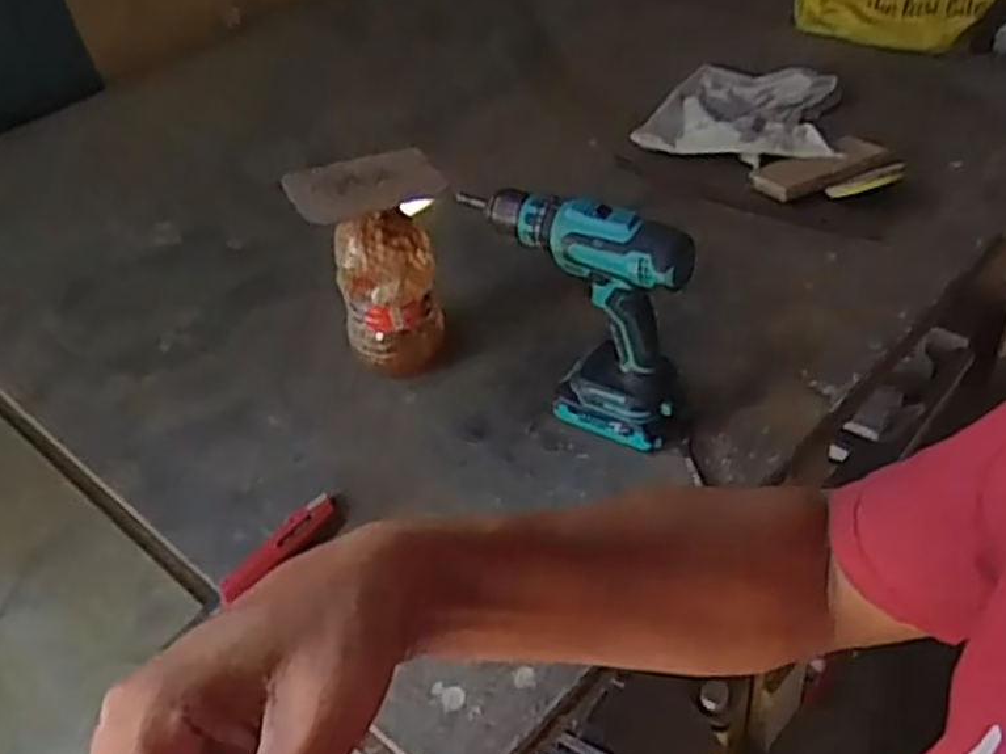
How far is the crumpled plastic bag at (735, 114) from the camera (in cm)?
131.9
